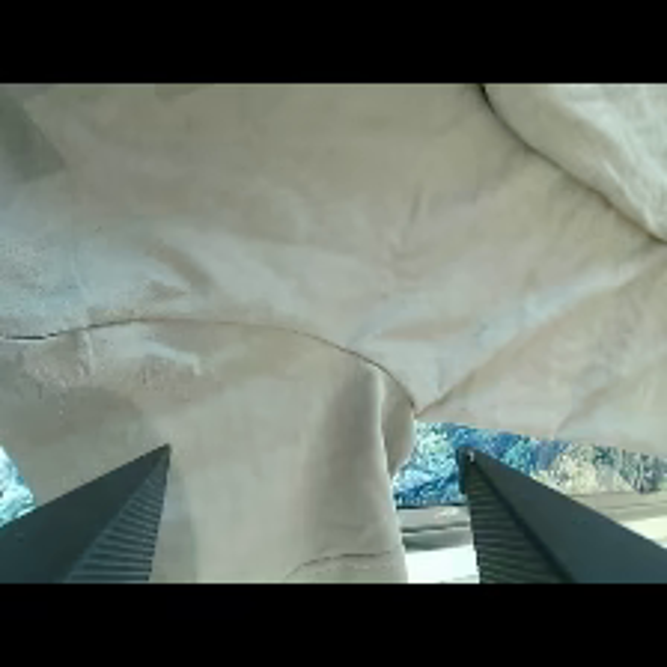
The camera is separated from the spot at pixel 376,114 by 31 centimeters.
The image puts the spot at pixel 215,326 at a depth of 28 centimeters.
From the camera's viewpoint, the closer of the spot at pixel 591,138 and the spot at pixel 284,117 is the spot at pixel 284,117.
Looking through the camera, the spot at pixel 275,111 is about 28 centimeters away.
